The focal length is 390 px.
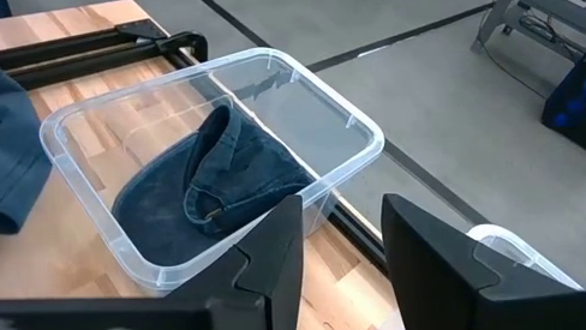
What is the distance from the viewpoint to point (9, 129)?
0.383 m

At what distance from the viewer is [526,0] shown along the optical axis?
7.973 feet

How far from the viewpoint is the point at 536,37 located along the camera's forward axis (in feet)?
8.851

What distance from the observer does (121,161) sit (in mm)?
488

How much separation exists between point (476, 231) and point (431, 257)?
0.281 meters

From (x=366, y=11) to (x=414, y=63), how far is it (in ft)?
2.202

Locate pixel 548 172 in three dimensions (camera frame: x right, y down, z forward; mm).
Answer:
(1359, 39, 2005)

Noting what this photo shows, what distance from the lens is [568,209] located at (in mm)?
1842

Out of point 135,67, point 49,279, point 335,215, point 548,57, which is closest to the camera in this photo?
point 49,279

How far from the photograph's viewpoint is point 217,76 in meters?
0.413

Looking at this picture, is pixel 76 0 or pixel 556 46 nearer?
pixel 76 0

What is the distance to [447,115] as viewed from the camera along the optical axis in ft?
7.198

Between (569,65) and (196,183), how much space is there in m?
3.499

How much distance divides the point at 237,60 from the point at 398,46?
8.128 ft

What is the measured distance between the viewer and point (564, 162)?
208.4cm

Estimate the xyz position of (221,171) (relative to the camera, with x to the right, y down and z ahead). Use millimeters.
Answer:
(-77, 6, 430)

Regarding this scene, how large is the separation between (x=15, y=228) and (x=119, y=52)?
0.325 m

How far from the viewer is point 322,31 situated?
257.6 centimetres

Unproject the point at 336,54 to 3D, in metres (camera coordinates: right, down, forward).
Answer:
(0.277, -0.695, 2.425)

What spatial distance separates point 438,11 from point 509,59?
0.744 m

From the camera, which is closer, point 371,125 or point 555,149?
point 371,125

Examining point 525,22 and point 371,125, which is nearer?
point 371,125

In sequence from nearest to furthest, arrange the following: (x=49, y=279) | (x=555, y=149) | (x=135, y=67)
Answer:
(x=49, y=279) < (x=135, y=67) < (x=555, y=149)
